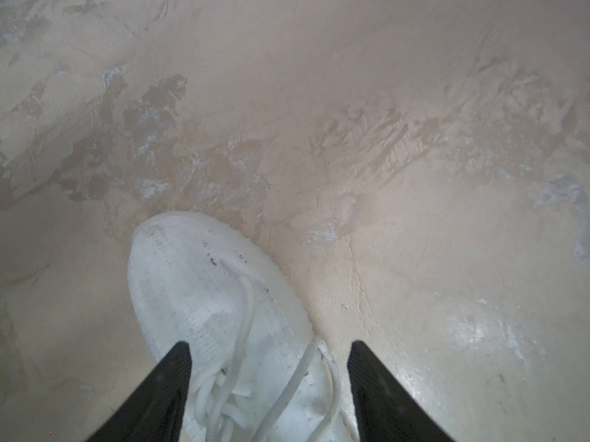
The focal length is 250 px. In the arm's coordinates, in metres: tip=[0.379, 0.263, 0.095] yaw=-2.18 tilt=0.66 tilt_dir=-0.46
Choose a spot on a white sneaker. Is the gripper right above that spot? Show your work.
White sneaker: pixel (213, 297)
Spot straight below the gripper: (277, 328)
Gap right in the image ≈ -0.038 m
Gap up in the image ≈ 0.016 m
Image right, in the arm's axes = (cos(yaw), sin(yaw)) = (cos(-2.18), sin(-2.18)) = (-0.572, -0.820)
Image up, in the arm's axes = (-sin(yaw), cos(yaw)) = (0.820, -0.572)
Move = gap right · image right + gap up · image up = -0.038 · (-0.572, -0.820) + 0.016 · (0.820, -0.572) = (0.035, 0.022) m
Target = tip + move = (0.379, 0.263) + (0.035, 0.022) = (0.414, 0.285) m
Length of the move = √(0.035² + 0.022²) = 0.041 m
Lined up (within 0.02 m)? 0.041 ≥ 0.02, so no
